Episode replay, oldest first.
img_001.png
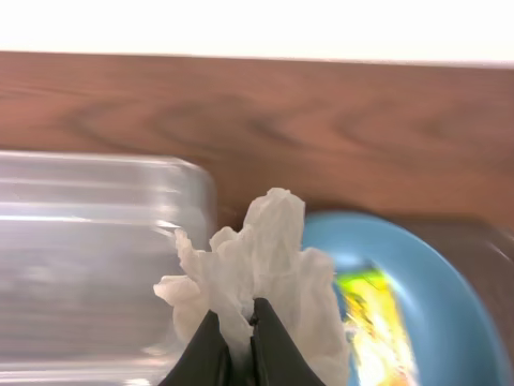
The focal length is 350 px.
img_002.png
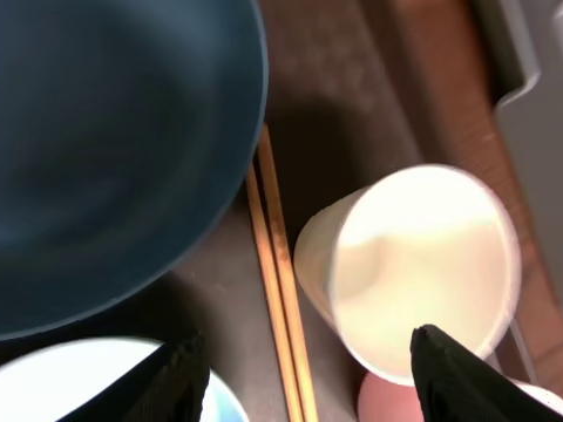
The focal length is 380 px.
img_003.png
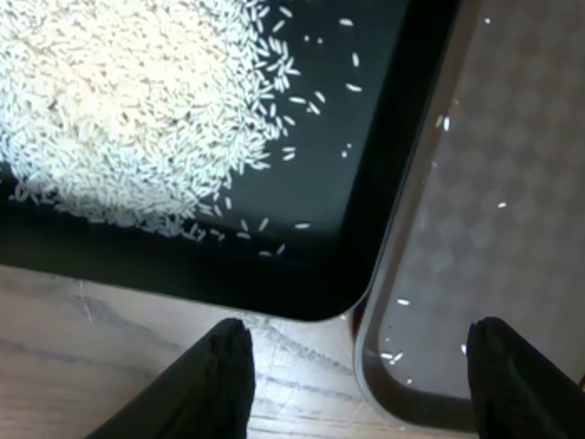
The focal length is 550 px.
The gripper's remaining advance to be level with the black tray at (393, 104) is 0.165 m.
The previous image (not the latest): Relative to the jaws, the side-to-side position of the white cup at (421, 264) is 0.055 m right.
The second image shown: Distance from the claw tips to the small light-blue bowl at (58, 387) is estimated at 0.123 m.
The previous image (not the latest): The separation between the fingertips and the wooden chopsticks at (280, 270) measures 0.104 m.
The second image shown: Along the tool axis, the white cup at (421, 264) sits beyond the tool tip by 0.081 m.
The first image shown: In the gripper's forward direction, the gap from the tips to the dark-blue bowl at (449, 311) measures 0.136 m.
